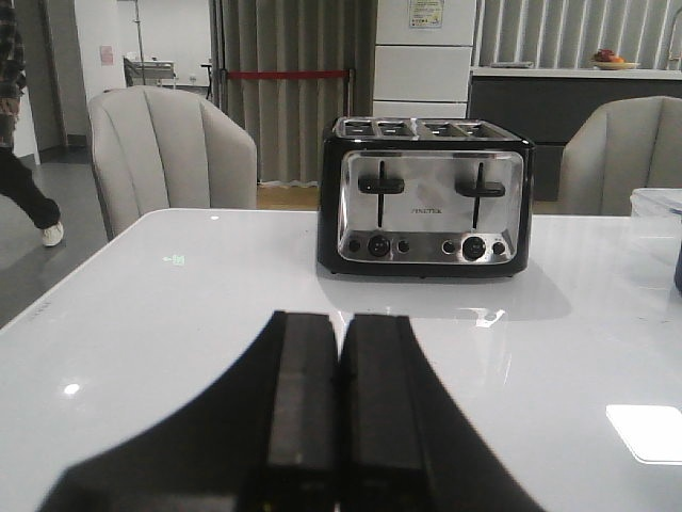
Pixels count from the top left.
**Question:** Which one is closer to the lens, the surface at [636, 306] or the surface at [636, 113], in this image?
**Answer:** The surface at [636, 306]

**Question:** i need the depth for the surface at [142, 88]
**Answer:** 160.1 centimeters

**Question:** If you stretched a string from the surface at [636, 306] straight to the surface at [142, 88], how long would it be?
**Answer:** 147.2 centimeters

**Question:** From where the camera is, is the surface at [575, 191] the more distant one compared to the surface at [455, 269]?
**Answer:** Yep

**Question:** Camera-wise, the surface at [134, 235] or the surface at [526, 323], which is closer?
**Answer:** The surface at [526, 323]

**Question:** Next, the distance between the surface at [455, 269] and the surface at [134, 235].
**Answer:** 48.4 centimeters

